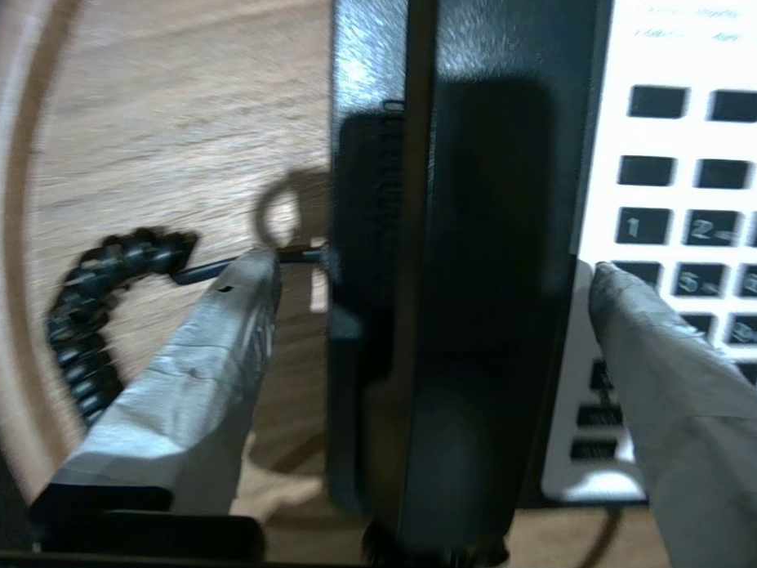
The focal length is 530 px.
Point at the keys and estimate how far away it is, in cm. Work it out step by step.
Pixel: (728, 228)
Opposite edges: (687, 227), (735, 229)
Size in pixels = sqrt((735 - 687)^2 + (229 - 227)^2) = 48 px
Physical size ≈ 1.5 cm
Depth = focal length * physical size / size in pixels = 530 * 1.5 / 48 = 16.6 cm
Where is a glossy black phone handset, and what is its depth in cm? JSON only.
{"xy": [482, 284], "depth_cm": 11.9}
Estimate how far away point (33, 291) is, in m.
0.186
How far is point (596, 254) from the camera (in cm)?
15.7
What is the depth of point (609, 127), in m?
0.148
